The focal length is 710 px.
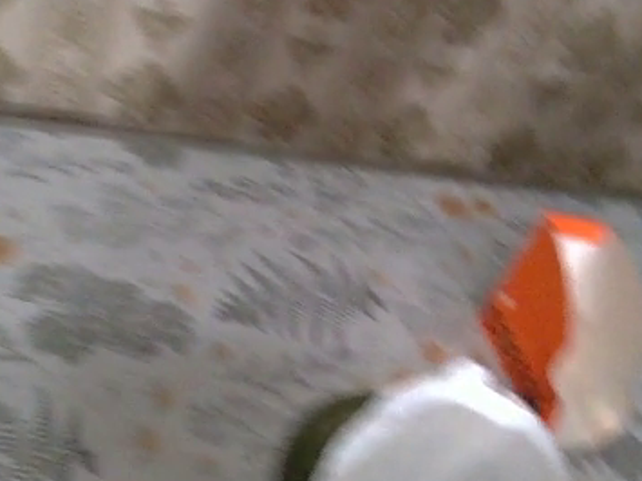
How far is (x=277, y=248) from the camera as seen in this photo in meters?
0.60

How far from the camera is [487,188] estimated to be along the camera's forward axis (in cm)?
80.8

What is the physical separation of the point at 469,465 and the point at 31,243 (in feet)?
1.18

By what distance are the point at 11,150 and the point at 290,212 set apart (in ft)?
0.81

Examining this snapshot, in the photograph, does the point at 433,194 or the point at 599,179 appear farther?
the point at 599,179

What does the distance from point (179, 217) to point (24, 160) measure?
136 mm

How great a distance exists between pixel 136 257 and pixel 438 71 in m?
0.37

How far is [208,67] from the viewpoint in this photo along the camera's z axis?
651 mm

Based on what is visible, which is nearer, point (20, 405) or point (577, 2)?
point (20, 405)

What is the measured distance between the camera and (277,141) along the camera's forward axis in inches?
28.93

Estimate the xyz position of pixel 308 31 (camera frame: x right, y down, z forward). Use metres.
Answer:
(-0.014, -0.187, 0.657)

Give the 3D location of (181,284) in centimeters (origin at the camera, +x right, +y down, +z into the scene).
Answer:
(-10.7, 3.4, 53.3)

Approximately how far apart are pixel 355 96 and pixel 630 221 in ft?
1.24

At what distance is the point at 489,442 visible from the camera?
29.1 cm

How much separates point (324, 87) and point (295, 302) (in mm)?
241

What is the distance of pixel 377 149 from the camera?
2.571 feet

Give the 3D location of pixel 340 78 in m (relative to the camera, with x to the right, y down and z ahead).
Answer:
(0.017, -0.154, 0.703)

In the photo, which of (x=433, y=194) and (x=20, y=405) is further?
(x=433, y=194)

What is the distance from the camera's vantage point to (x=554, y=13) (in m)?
0.72

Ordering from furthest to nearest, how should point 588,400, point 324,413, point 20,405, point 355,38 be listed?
point 355,38, point 588,400, point 20,405, point 324,413

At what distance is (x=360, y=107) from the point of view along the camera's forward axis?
2.414 feet

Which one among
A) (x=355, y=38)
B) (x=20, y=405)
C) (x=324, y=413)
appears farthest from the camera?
(x=355, y=38)

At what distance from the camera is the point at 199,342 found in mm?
501
